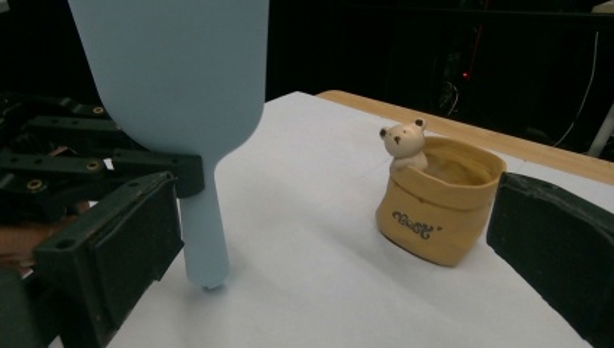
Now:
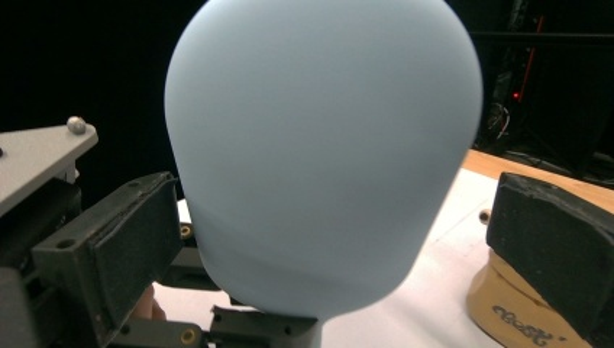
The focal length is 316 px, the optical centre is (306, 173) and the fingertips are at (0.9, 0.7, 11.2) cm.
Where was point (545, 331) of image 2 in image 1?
[428, 224]
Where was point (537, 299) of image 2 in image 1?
[422, 197]
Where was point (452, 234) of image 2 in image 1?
[375, 171]
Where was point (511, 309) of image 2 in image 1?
[404, 211]
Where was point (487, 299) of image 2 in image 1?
[388, 208]
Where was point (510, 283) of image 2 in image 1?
[404, 188]
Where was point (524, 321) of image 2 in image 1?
[414, 219]
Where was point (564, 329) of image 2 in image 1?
[440, 221]
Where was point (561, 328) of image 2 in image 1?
[439, 220]
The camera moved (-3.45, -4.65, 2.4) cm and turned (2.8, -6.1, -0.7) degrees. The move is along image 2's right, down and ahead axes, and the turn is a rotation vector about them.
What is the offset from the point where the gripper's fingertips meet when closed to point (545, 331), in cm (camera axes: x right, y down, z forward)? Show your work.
Match in image 1: (428, 224)
Lens distortion: small
Without the rotation = (428, 224) rotated by (-2.8, 6.1, 0.7) degrees = (469, 245)
Parallax in y = 245 − 331 = -86 px
Pixels from centre = 245 − 173 = 72 px
Depth = (focal length × move down − pixels from centre × move ahead) / parallax = (316 × (-4.65) − 72 × 2.4) / (-86) = (-1469.4 − 172.8) / (-86) = -1642.2 / (-86) = 19.1 cm
Right of the camera ≈ 14.6 cm
Down from the camera ≈ 9.6 cm
Offset = (right, down, depth) − fingertips = (14.6, 9.6, 19.1) − (0.9, 0.7, 11.2) = (13.7, 8.9, 7.9) cm
Between the fingers? no
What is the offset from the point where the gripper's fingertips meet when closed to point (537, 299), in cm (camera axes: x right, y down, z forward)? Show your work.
Match in image 1: (422, 197)
Lens distortion: small
Without the rotation = (422, 197) rotated by (-2.8, 6.1, 0.7) degrees = (462, 216)
Parallax in y = 216 − 299 = -83 px
Pixels from centre = 216 − 173 = 43 px
Depth = (focal length × move down − pixels from centre × move ahead) / parallax = (316 × (-4.65) − 43 × 2.4) / (-83) = (-1469.4 − 103.2) / (-83) = -1572.6 / (-83) = 18.9 cm
Right of the camera ≈ 14.0 cm
Down from the camera ≈ 7.6 cm
Offset = (right, down, depth) − fingertips = (14.0, 7.6, 18.9) − (0.9, 0.7, 11.2) = (13.1, 6.9, 7.7) cm
Between the fingers? no
